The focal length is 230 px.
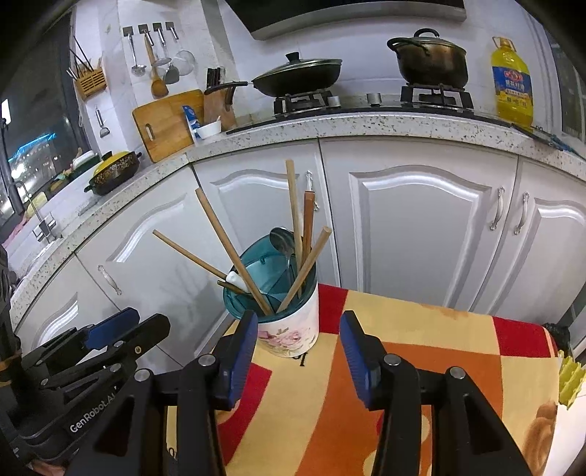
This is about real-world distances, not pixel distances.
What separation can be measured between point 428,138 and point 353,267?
420mm

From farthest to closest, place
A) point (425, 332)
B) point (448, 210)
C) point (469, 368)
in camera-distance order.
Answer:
point (448, 210), point (425, 332), point (469, 368)

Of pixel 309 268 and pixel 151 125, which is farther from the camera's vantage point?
pixel 151 125

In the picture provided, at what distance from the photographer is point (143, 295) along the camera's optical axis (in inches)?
22.42

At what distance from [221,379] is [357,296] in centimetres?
32.8

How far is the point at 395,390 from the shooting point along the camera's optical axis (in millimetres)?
61

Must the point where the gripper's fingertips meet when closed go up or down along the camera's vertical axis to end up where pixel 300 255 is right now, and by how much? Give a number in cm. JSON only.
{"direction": "up", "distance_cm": 4.2}

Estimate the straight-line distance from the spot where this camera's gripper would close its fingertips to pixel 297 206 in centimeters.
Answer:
16.1

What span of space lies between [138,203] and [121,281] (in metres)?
0.227

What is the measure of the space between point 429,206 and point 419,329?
281mm

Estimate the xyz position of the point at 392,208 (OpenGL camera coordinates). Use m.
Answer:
(0.222, 0.116, -0.474)

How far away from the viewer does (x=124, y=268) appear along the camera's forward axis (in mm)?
503

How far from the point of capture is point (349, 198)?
0.511m

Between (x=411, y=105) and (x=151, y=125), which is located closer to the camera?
(x=411, y=105)

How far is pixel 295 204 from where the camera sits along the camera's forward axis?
0.256m

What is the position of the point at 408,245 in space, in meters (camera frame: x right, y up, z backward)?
(0.285, 0.035, -0.516)

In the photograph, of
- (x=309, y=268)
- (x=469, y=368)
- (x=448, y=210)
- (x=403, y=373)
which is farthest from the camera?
(x=448, y=210)

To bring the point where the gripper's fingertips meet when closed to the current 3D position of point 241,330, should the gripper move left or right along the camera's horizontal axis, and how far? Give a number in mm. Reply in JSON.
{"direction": "left", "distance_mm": 27}

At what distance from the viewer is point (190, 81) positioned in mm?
782

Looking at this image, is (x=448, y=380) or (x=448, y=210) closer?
(x=448, y=380)

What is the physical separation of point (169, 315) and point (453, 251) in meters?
0.866

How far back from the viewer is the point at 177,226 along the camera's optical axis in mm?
656

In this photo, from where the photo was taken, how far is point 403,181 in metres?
0.419

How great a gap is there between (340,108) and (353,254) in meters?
0.393

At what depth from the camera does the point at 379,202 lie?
18.88 inches

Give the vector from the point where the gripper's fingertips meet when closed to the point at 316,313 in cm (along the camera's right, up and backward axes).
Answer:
(2.6, -3.3, -15.6)

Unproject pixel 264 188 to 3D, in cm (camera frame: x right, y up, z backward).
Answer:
(-8.6, 19.7, -59.7)
